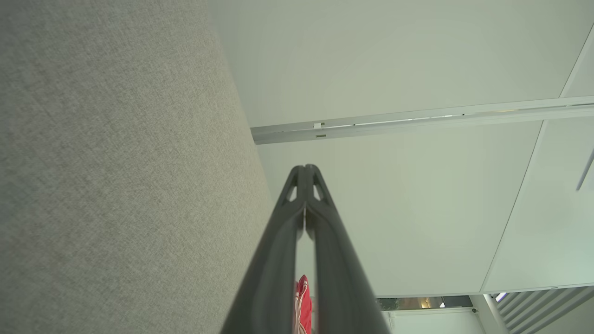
<question>Find which of point (503, 206) and point (143, 314) lies farther from the camera.
1: point (143, 314) 2: point (503, 206)</question>
<answer>2</answer>
<question>Is point (480, 198) or point (417, 63) the nearer one?
1: point (417, 63) 2: point (480, 198)</question>
<answer>1</answer>
<question>Compared with point (396, 289), is point (194, 124) closer to the camera?
1: Yes 2: No</question>
<answer>1</answer>
<question>Let me know whether point (423, 274) is farther from the camera than 30in.
1: No 2: Yes</question>
<answer>2</answer>
<question>how far is point (396, 289) from point (423, 274) in real life
1: 8.1in 2: 23.3in 3: 13.7in</question>
<answer>1</answer>
